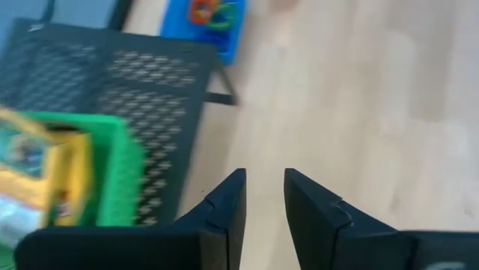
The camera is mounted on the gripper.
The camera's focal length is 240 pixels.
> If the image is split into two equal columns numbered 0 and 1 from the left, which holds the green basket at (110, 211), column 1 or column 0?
column 0
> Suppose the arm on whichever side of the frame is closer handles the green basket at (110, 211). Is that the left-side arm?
yes
